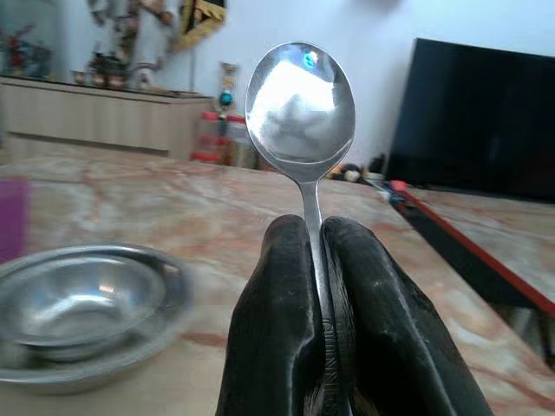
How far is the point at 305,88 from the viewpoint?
0.125 m

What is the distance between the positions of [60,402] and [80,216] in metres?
0.336

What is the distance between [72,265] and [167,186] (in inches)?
15.84

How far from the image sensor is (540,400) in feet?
0.859

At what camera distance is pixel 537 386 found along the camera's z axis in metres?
0.277

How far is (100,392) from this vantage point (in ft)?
0.661

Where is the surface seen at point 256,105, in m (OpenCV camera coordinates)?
(-0.008, -0.035, 0.123)

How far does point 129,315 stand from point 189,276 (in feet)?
0.164

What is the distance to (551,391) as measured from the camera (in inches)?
10.77

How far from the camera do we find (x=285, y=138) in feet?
0.405

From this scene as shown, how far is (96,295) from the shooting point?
267 millimetres

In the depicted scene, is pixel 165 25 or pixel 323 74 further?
pixel 165 25

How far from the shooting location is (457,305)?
1.243 feet

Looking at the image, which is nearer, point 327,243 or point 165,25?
point 327,243

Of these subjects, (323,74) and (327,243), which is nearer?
(327,243)

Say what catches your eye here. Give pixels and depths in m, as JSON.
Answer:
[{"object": "steel bowl", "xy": [83, 303], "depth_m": 0.260}, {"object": "spoon", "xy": [302, 102], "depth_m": 0.124}]

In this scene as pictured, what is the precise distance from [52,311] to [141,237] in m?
0.192

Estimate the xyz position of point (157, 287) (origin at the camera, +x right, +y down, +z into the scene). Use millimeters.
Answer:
(-91, 62, 261)
